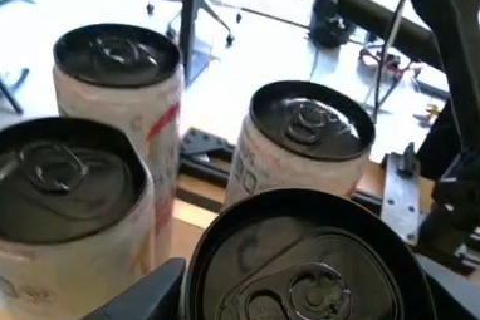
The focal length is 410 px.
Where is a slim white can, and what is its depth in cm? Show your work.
Position in the image: (305, 141)
Opposite edges: (239, 138), (365, 164)
Size in pixels = sqrt((365 - 239)**2 + (164 - 138)**2) = 129 px
Real size ~ 5.1 cm
Distance from the camera = focal length * real size / size in pixels = 410 * 5.1 / 129 = 16.2 cm
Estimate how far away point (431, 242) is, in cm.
51.6
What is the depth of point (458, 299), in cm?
7.7
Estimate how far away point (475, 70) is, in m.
0.460
